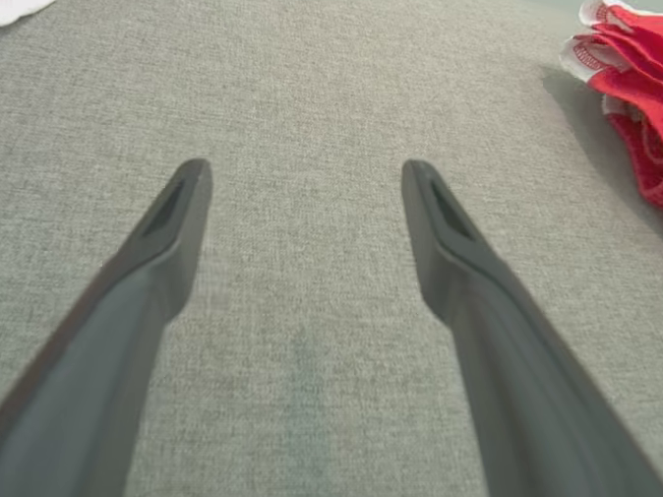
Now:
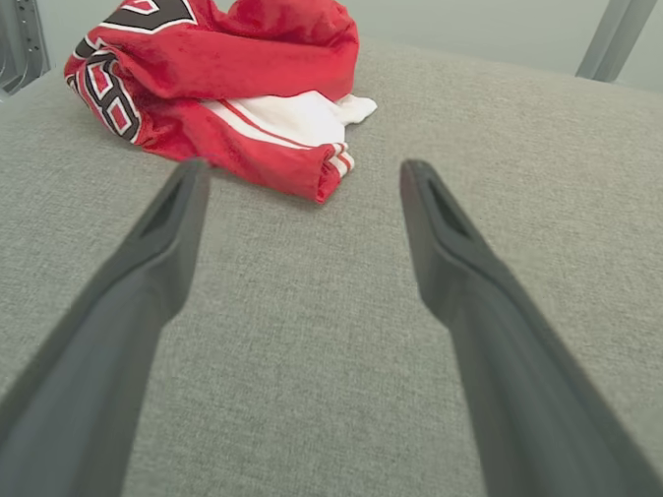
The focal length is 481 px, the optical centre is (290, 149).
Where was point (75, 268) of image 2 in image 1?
out of view
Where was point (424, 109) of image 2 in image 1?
[136, 2]
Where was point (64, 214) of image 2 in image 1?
out of view
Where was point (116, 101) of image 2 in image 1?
out of view
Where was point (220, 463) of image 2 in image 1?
out of view
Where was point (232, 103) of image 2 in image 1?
out of view
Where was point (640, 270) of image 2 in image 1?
[393, 239]
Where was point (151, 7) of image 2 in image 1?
out of view
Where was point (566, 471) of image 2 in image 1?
on the gripper
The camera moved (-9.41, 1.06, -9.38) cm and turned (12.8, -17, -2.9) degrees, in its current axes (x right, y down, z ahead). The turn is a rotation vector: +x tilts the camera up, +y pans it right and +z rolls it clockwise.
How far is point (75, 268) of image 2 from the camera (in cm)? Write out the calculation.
Match in image 1: out of view, so can't triangulate
Depth ≈ 21.2 cm
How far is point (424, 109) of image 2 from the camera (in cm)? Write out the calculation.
Match in image 1: (136, 2)
Lens distortion: small
With the camera's turn undone = (136, 2) rotated by (-12.8, 17, 2.9) degrees = (292, 115)
Disparity in x = 292 - 424 = -132 px
Pixels from centre = 292 - 290 = 2 px
Depth = (focal length × move right - pixels from centre × move ahead) / disparity = (481 × (-9.41) - 2 × (-9.38)) / (-132) = (-4526.21 - (-18.76)) / (-132) = -4507.45 / (-132) = 34.1 cm
